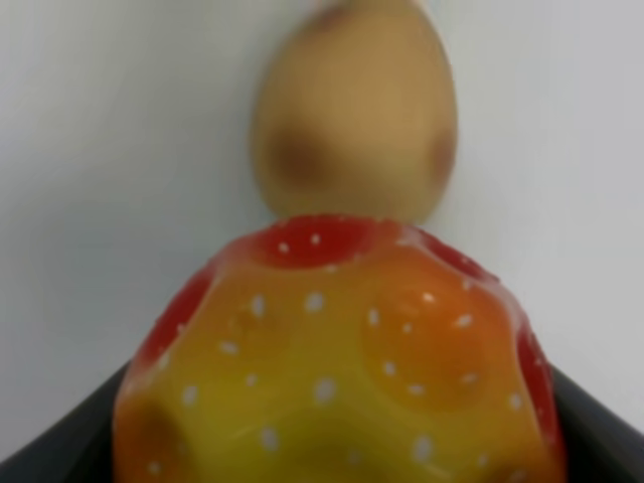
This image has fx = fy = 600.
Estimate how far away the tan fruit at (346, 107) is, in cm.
16.9
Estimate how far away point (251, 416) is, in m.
0.072
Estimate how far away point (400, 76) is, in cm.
15.8
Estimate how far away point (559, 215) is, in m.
0.209
